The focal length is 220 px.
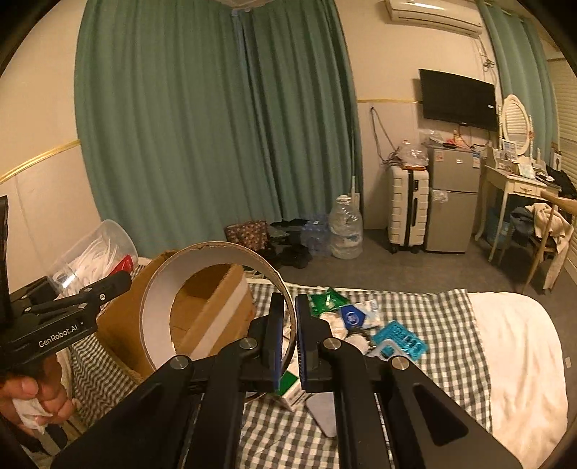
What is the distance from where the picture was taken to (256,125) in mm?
1821

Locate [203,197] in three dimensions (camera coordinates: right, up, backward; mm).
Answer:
(-561, 299, -1374)

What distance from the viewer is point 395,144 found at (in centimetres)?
152.9

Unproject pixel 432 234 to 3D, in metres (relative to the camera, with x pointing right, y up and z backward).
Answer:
(1.055, 0.060, -1.384)

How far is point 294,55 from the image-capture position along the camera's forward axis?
144.1 cm

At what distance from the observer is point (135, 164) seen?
0.849 meters

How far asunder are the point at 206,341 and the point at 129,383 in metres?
0.248

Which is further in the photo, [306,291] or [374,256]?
[374,256]

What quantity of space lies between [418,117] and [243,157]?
1.490 metres

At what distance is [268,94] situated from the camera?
168.7 cm

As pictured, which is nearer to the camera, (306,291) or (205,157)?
(306,291)

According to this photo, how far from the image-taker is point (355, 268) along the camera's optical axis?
1.490 m

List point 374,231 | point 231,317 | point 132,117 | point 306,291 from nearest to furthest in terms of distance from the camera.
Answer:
point 231,317 → point 306,291 → point 132,117 → point 374,231

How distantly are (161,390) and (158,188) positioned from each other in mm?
1180

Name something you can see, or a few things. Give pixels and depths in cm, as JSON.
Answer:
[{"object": "green packet", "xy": [324, 301], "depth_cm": 42.8}, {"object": "white suitcase", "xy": [407, 209], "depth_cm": 137.3}, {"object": "green-and-white carton", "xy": [291, 391], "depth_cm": 23.7}, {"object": "small fridge", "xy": [453, 198], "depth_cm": 120.0}, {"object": "checked cloth", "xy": [443, 324], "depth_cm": 33.0}, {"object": "blue-and-white pouch", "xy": [355, 316], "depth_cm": 38.1}]

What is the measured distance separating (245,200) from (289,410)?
1.755 meters

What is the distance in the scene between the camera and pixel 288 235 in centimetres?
195.4

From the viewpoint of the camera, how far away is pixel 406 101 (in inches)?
51.70
